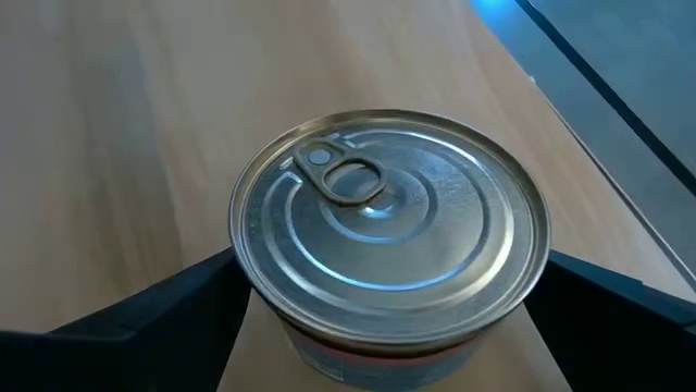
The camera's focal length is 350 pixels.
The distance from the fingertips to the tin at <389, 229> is 2.4 centimeters.
